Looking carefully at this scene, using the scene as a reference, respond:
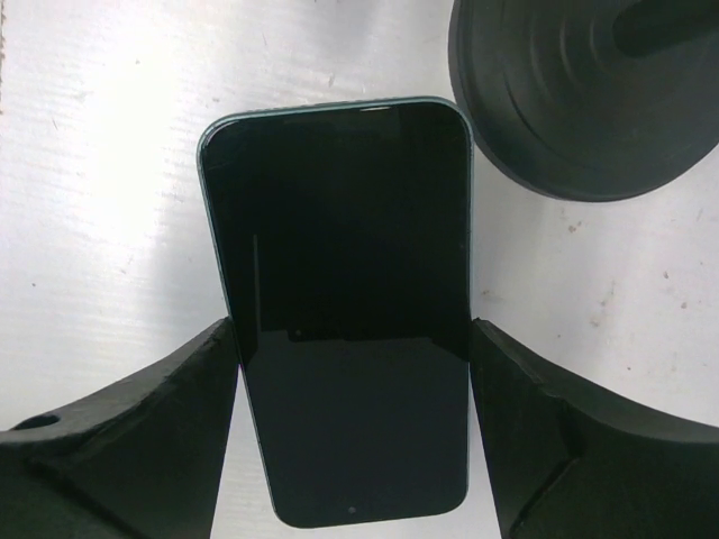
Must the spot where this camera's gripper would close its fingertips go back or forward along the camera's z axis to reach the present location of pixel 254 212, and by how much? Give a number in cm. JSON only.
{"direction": "back", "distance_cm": 2.1}

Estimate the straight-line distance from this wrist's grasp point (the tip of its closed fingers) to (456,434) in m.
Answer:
0.050

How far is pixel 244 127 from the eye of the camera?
0.120 m

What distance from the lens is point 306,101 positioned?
0.174 meters

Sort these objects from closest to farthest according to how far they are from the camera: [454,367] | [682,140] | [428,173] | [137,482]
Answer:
[137,482]
[428,173]
[454,367]
[682,140]

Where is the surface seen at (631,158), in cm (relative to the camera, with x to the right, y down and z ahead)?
(9.8, -4.0, 17.4)

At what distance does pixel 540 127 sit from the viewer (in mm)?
169

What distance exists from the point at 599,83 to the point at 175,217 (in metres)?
0.156

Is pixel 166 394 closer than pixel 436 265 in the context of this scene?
Yes

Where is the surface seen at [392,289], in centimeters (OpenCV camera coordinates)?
(0.9, 0.6, 13.8)

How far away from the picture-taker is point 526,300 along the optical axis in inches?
7.78

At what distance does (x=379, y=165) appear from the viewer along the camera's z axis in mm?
125

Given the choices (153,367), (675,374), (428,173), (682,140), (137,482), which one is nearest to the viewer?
(137,482)

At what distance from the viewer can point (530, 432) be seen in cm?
9.5

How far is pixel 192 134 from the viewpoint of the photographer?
6.82 inches

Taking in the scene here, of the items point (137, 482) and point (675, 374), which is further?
point (675, 374)

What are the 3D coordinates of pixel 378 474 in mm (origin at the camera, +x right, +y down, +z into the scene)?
(6, 71, 167)

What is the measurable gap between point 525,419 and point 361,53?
0.441ft

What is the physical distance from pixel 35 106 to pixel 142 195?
46mm

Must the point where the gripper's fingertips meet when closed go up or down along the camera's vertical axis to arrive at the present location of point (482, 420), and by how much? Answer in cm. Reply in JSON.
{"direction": "down", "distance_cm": 2.2}

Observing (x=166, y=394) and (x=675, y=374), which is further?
(x=675, y=374)

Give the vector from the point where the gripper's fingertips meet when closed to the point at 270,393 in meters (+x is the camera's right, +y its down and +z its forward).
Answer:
(-0.027, 0.020, 0.004)

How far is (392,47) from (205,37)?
0.214 feet

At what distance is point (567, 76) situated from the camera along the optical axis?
16.3 cm

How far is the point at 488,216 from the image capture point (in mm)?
189

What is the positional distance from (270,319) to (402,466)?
71 mm

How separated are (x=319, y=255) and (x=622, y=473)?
0.090 meters
